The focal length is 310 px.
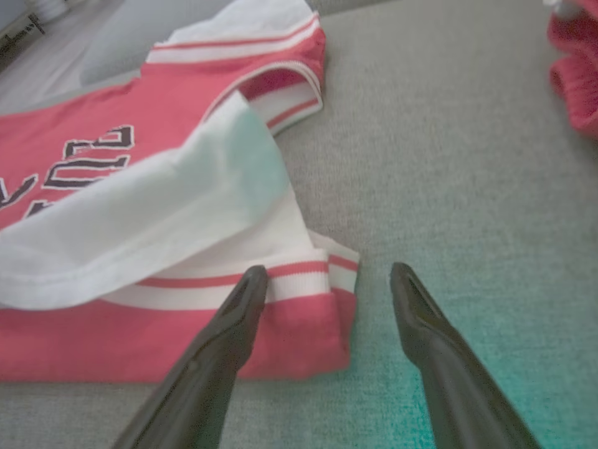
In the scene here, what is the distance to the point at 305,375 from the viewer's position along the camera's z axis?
0.102 metres

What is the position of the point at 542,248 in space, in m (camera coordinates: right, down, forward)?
(0.092, 0.009, 0.107)

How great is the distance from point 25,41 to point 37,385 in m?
3.473

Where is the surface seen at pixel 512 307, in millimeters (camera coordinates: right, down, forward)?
(75, 29, 99)

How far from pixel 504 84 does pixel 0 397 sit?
29.6cm

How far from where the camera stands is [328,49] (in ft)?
0.775

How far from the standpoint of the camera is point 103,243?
0.125 m

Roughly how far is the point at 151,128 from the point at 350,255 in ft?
0.568

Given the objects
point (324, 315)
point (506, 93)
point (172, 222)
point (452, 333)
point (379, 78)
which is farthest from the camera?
point (379, 78)

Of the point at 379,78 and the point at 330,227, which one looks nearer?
the point at 330,227

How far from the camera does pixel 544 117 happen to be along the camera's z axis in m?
0.142

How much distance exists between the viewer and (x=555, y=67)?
141 millimetres

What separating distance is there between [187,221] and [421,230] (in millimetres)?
93

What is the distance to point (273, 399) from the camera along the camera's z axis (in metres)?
0.106

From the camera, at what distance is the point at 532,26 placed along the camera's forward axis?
19.3 cm

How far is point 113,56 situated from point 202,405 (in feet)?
2.040

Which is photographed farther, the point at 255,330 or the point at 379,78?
the point at 379,78

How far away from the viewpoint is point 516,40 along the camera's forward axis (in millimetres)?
187

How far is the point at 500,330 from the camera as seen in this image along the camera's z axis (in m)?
0.097

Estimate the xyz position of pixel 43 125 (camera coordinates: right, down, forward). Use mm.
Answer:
(-221, -85, 284)

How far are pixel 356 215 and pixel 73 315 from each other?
0.130 meters

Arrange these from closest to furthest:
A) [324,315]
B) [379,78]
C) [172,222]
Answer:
[324,315]
[172,222]
[379,78]

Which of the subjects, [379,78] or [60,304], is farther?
[379,78]
